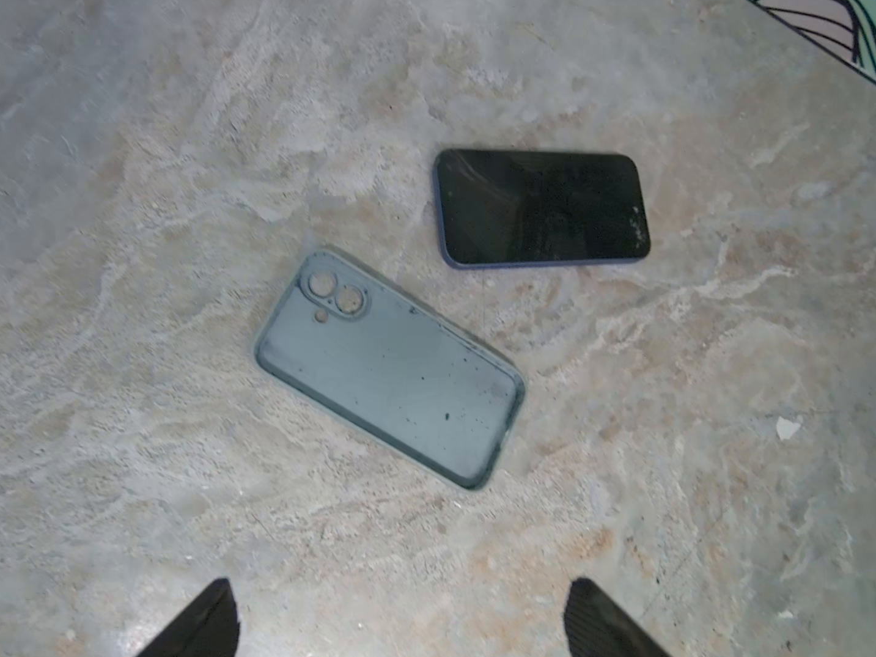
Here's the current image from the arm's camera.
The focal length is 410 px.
Were the dark-screened phone dragged directly toward the gripper, would it drift left or right in this view?
Left.
In the unaltered camera image, is the dark-screened phone to the right or left of the gripper?
Right.
